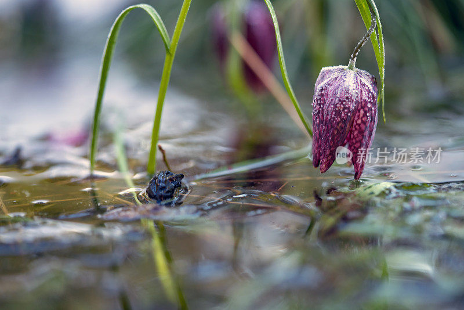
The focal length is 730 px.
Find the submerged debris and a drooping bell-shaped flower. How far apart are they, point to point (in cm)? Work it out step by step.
Submerged debris: at (166, 188), depth ≈ 25.6 cm
Drooping bell-shaped flower: at (345, 111), depth ≈ 24.6 cm
Gap across the image ≈ 6.7 cm
Depth gap = 25.6 − 24.6 = 1.0 cm
Straight-line distance = √(gap across the image² + depth gap²) = √(6.7² + 1.0²) = 6.8 cm
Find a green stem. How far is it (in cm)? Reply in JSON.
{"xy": [108, 62], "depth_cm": 26.8}
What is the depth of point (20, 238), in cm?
22.8
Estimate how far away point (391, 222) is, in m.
0.232
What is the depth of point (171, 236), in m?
0.230
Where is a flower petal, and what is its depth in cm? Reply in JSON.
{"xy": [363, 122], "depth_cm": 24.8}
